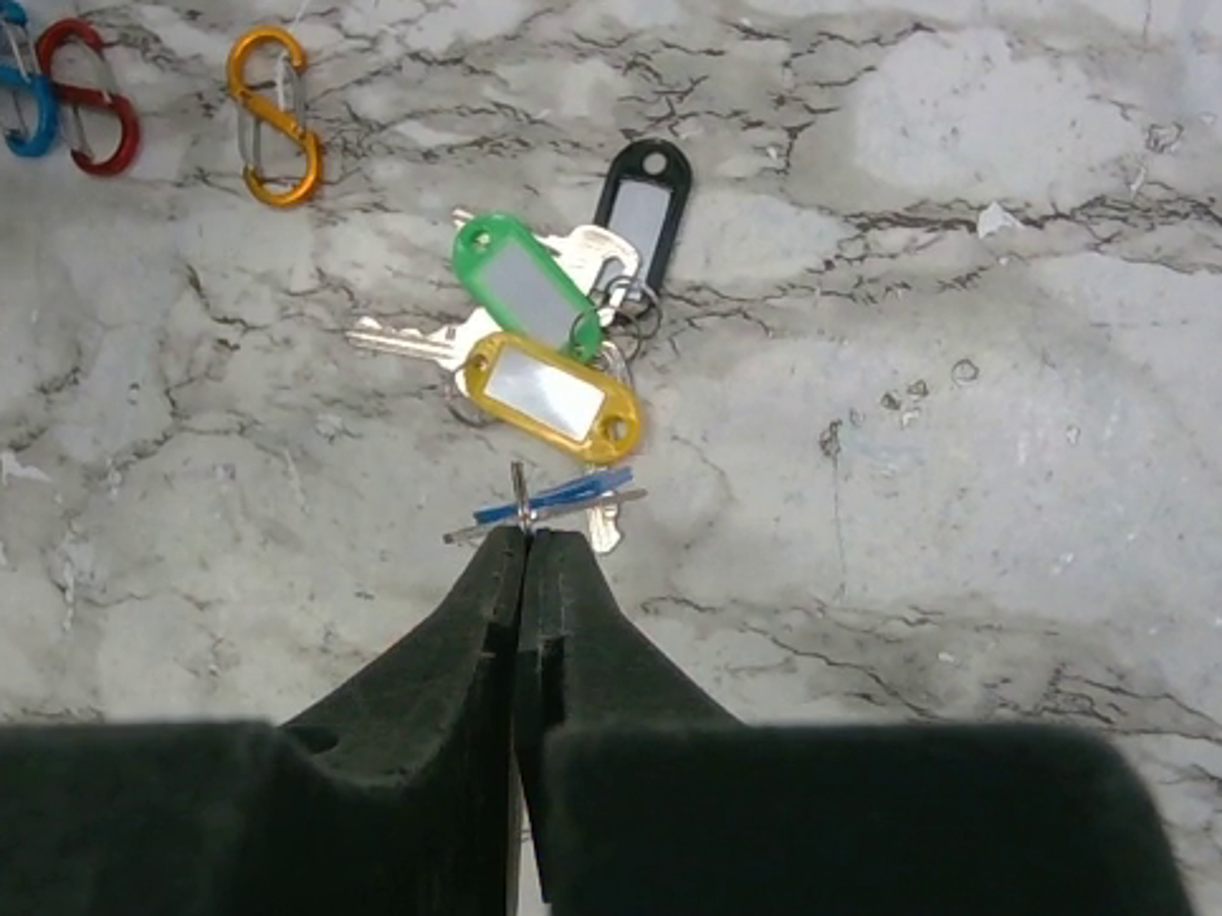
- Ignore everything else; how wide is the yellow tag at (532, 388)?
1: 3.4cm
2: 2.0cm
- 2
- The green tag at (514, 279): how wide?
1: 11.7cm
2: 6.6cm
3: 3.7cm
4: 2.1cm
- 4
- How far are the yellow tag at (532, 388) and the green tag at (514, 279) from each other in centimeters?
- 2.9cm.
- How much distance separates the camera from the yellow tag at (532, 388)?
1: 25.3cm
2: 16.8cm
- 1
